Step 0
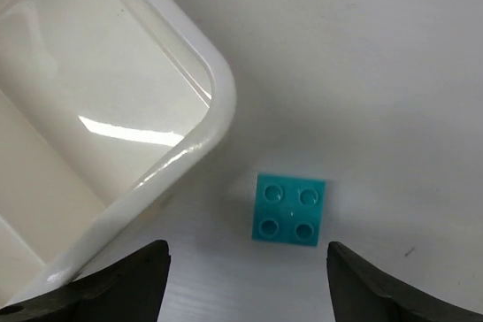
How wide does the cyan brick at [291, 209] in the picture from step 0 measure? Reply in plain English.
The real-world width of the cyan brick at [291, 209] in the picture from step 0 is close to 31 millimeters.

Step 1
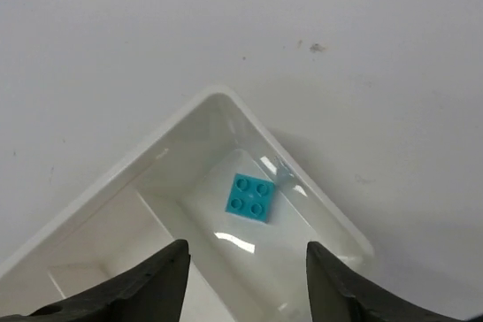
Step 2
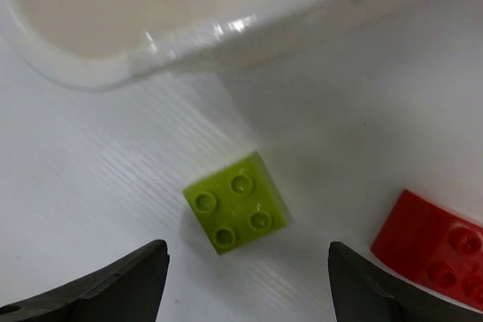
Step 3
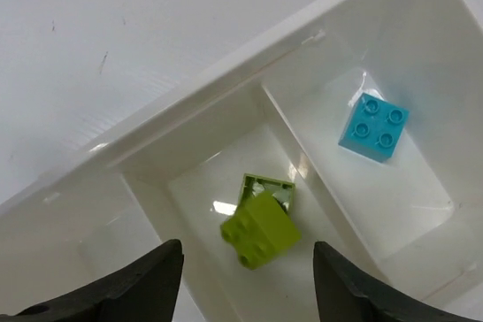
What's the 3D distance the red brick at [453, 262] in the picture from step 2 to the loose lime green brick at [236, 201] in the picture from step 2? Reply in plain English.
The estimated distance from the loose lime green brick at [236, 201] in the picture from step 2 to the red brick at [453, 262] in the picture from step 2 is 90 millimeters.

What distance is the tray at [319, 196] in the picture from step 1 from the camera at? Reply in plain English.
The range from the camera to the tray at [319, 196] in the picture from step 1 is 190 millimeters.

